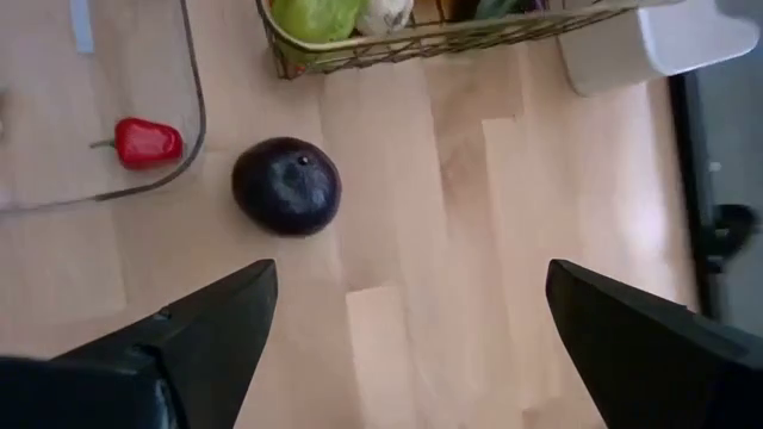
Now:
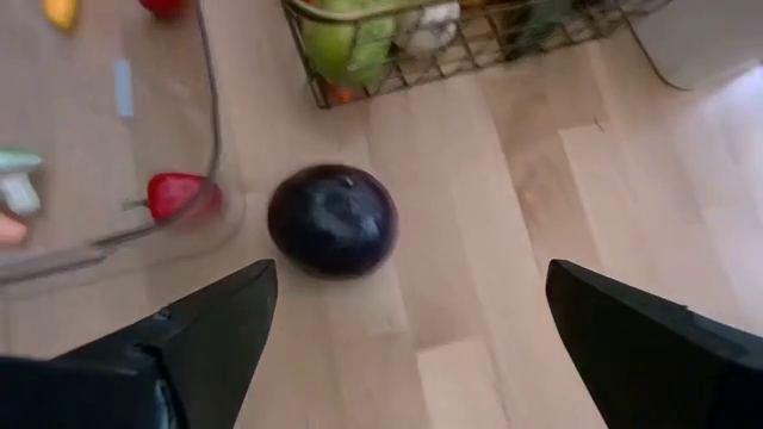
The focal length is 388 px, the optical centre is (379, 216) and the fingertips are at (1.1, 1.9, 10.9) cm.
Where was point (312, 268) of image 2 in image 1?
[270, 229]
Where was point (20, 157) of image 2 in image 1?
out of view
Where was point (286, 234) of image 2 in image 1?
[249, 198]
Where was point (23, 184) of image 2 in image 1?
out of view
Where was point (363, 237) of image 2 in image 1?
[313, 208]
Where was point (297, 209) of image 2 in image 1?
[259, 176]
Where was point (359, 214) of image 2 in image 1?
[311, 189]
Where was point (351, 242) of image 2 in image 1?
[303, 211]
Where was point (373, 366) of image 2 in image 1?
[311, 304]
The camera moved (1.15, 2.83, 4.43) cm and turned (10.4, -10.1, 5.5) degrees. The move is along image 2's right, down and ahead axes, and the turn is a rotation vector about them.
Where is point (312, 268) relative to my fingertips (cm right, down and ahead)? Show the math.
Same point in image 1: (270, 229)
Lens distortion: small
Corrected for the turn = (270, 229) rotated by (-10.4, 10.1, -5.5) degrees = (344, 306)
Disparity in y = 306 - 268 = 38 px
Pixels from centre = 306 - 216 = 90 px
Depth = (focal length × move down - pixels from centre × move ahead) / disparity = (388 × 2.83 - 90 × 4.43) / 38 = (1098.04 - 398.7) / 38 = 699.34 / 38 = 18.4 cm
Right of the camera = (x - centre x) × depth / focal length = (312 - 379) × 18.4 / 388 = -3.2 cm
Down from the camera = (y - centre y) × depth / focal length = (268 - 216) × 18.4 / 388 = 2.5 cm
Offset = (right, down, depth) - fingertips = (-3.2, 2.5, 18.4) - (1.1, 1.9, 10.9) = (-4.3, 0.6, 7.5) cm
If I closed now, would that point be between the fingertips? no
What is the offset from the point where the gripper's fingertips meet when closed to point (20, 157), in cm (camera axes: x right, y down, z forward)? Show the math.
Same point in image 1: out of view, so can't triangulate
Depth ≈ 19.8 cm
Right of the camera ≈ -18.6 cm
Down from the camera ≈ -3.0 cm
Offset = (right, down, depth) - fingertips = (-18.6, -3.0, 19.8) - (1.1, 1.9, 10.9) = (-19.7, -4.9, 8.9) cm
If I closed now, would that point be between the fingertips? no
